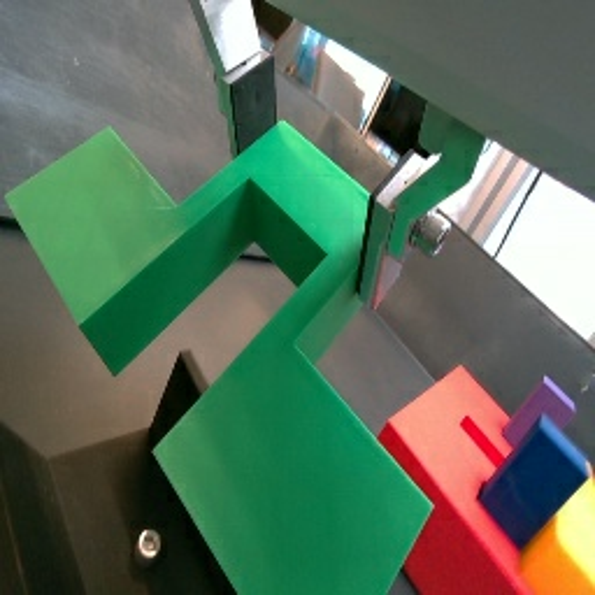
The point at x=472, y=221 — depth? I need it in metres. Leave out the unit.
0.741
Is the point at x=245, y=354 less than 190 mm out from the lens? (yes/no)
yes
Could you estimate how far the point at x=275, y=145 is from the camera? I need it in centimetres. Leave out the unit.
15.3
